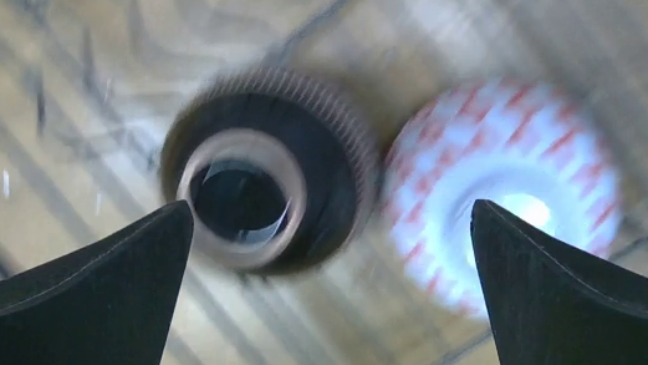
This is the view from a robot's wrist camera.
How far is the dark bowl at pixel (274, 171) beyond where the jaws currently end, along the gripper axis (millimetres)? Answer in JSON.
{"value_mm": 42}
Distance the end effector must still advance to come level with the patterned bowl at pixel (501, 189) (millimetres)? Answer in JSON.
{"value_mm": 35}
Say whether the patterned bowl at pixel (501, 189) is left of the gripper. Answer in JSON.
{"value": false}
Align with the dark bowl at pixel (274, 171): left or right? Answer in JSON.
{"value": "left"}
